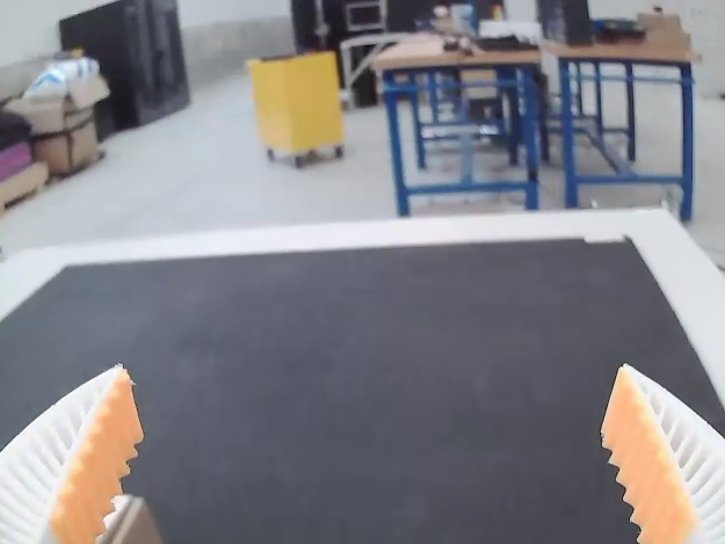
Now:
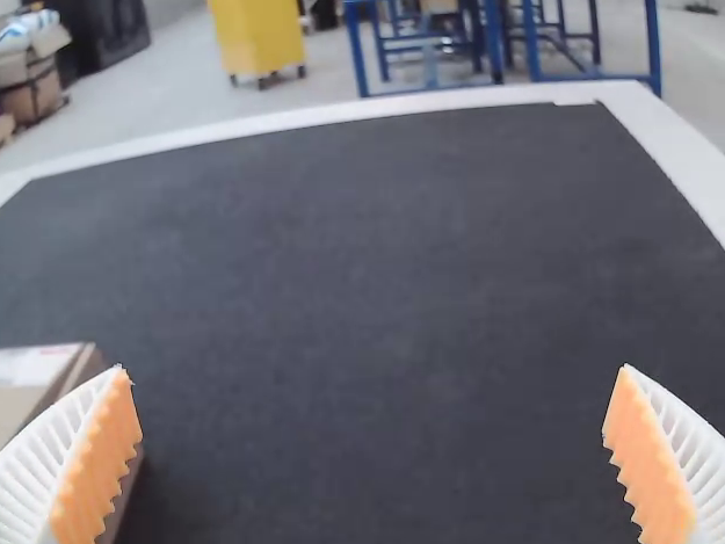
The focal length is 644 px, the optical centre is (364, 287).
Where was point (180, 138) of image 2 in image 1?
[215, 242]
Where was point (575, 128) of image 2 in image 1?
[601, 271]
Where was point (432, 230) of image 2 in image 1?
[452, 387]
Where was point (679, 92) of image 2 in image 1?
[711, 195]
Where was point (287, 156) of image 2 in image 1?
[319, 281]
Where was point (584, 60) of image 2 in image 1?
[619, 159]
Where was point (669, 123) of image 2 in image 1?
[693, 265]
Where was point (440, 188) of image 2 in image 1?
[464, 338]
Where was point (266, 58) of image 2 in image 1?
[303, 137]
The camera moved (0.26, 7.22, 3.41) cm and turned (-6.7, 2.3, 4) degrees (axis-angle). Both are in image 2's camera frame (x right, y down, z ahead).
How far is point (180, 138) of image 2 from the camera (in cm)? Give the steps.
Match in image 1: (215, 242)
Lens distortion: too large to triangulate
Depth by eye: about 106.5 cm
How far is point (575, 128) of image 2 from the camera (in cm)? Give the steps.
Match in image 1: (601, 271)
Lens distortion: too large to triangulate
Depth by eye: about 78.9 cm
